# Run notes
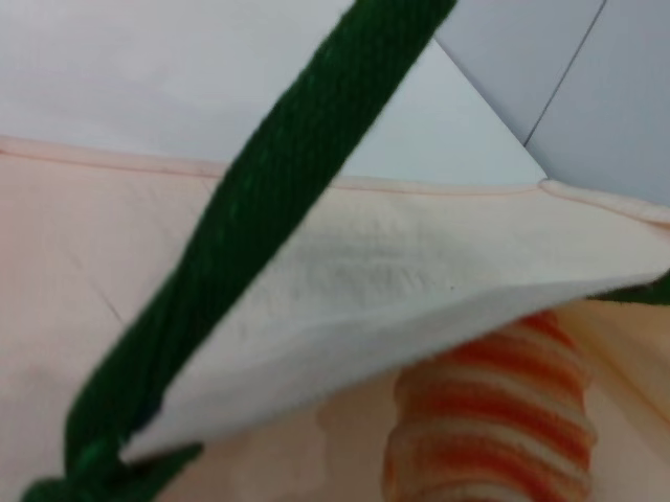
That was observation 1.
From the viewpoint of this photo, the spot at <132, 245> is 12.6 inches away.
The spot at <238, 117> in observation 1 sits 17.1 inches from the camera.
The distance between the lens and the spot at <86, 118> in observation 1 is 15.4 inches.
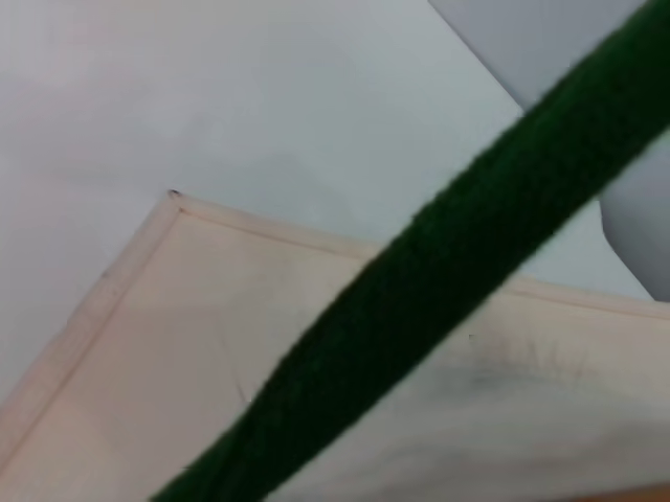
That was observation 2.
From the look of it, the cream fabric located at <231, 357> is 12.3 inches from the camera.
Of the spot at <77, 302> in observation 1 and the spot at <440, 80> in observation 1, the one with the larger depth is the spot at <440, 80> in observation 1.
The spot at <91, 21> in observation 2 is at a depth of 20.0 inches.
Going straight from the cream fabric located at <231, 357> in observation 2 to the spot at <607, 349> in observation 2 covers 8.2 inches.
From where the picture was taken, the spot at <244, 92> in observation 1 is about 18.1 inches away.
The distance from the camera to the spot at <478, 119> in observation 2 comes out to 20.1 inches.
